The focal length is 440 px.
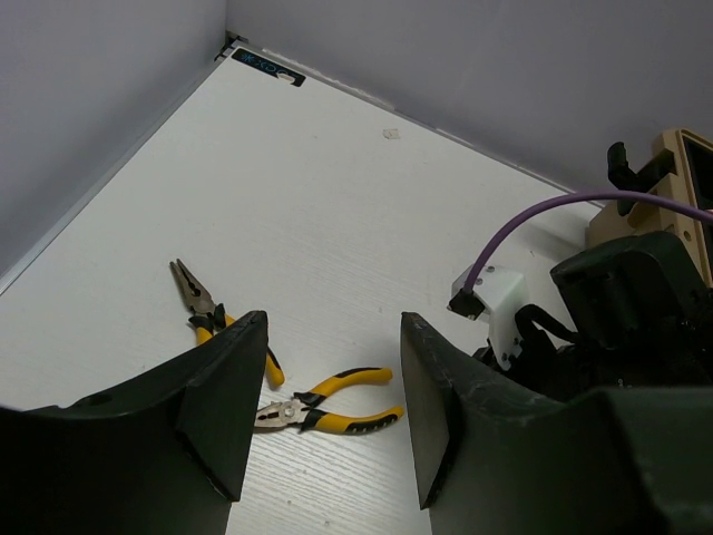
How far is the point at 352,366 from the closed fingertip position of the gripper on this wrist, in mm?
291

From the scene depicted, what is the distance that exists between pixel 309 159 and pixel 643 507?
0.571 meters

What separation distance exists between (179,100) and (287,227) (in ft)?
0.810

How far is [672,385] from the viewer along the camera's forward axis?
0.244 m

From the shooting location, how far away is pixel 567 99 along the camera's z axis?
64.1 centimetres

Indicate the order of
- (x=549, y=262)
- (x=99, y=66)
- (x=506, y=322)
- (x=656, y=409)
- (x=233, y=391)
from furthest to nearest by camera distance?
(x=549, y=262) → (x=99, y=66) → (x=506, y=322) → (x=233, y=391) → (x=656, y=409)

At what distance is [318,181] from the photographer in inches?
21.92

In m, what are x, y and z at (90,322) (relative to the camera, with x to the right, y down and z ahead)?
(-0.226, 0.045, 0.381)

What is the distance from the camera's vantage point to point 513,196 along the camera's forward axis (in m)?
0.659

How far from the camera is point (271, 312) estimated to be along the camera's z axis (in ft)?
1.430

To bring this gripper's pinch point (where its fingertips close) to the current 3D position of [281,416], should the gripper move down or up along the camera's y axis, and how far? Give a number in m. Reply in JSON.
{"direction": "down", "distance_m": 0.108}

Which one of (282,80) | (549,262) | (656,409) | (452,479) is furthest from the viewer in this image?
(282,80)

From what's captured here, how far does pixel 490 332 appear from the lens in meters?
0.325

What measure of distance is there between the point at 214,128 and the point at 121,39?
135mm

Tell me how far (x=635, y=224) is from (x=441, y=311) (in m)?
0.265

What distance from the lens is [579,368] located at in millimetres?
294

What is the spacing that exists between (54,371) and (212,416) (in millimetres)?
338

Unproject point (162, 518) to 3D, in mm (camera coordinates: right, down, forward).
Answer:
(-32, 42, 74)

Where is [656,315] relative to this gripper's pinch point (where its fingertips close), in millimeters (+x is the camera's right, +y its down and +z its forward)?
(183, 9, 100)

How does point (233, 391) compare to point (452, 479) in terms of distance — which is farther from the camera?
point (233, 391)

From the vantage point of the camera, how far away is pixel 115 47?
0.457m

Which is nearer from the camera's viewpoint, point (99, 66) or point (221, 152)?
point (99, 66)

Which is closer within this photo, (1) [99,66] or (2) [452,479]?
(2) [452,479]

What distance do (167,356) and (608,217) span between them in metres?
0.591

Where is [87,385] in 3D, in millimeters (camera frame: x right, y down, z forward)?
(-213, 92, 353)

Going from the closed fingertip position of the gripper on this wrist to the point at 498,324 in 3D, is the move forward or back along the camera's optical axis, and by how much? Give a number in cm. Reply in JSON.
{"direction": "forward", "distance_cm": 17.1}

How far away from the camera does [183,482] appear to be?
7.6cm
